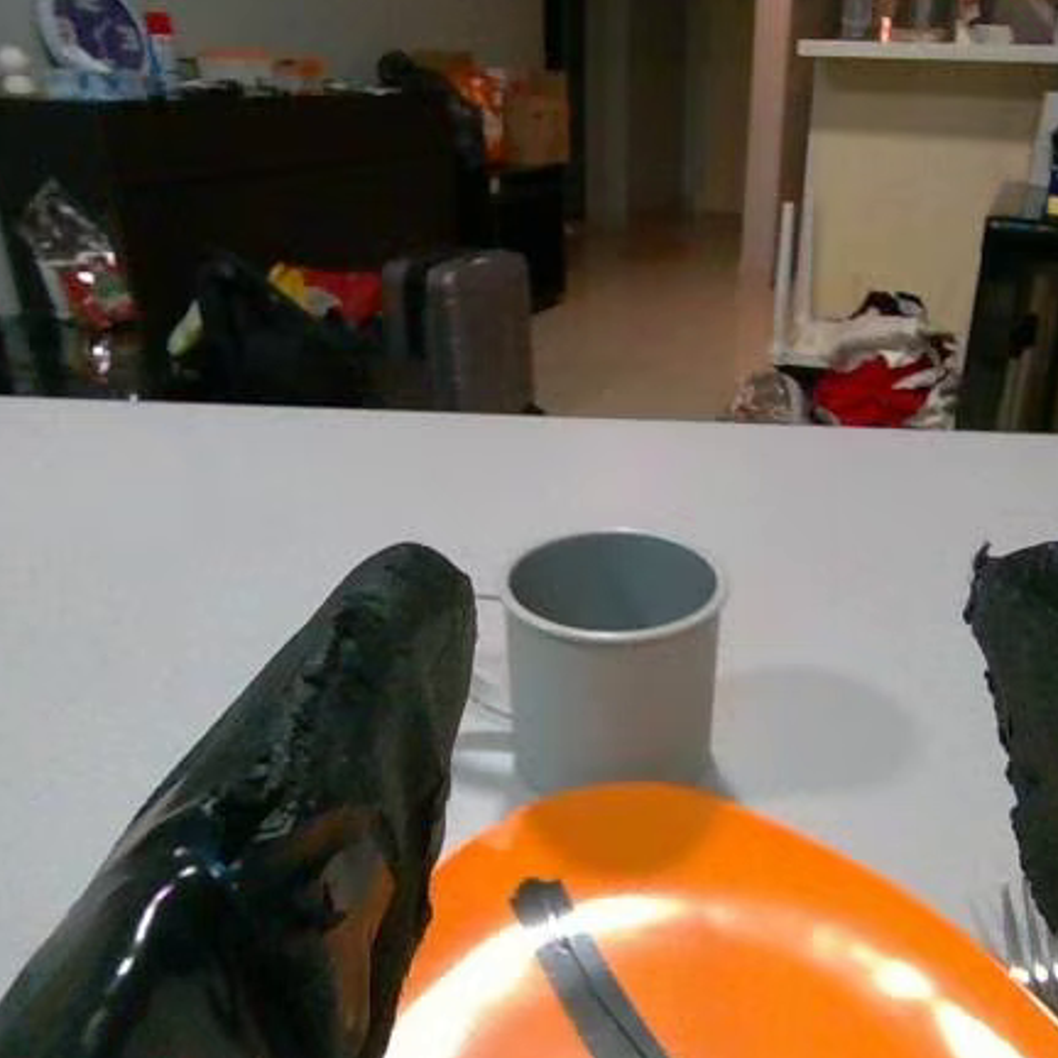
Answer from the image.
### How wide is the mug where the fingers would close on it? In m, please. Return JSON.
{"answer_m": 0.072}

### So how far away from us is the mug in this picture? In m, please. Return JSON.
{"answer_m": 0.327}

